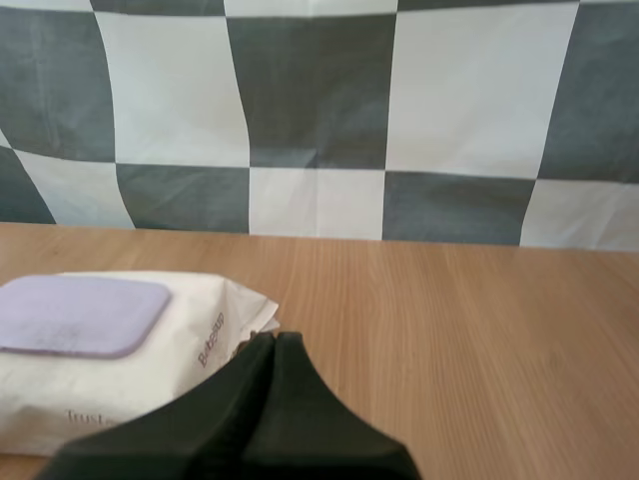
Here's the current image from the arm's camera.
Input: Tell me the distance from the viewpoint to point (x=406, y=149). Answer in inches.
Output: 16.2 in
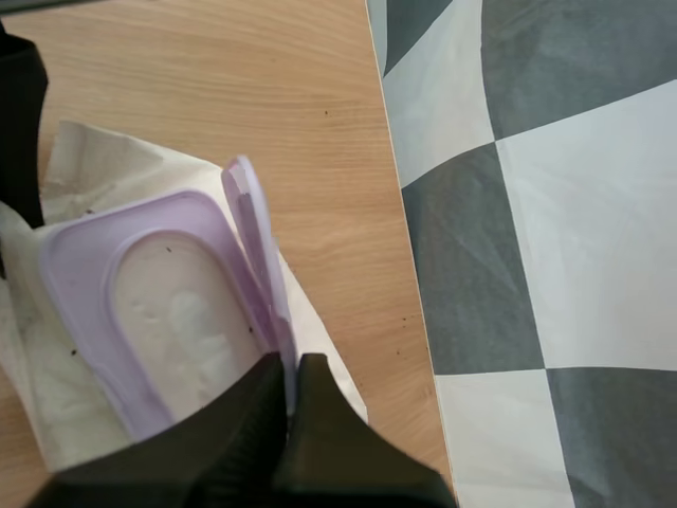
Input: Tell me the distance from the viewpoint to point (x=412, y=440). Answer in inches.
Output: 11.3 in
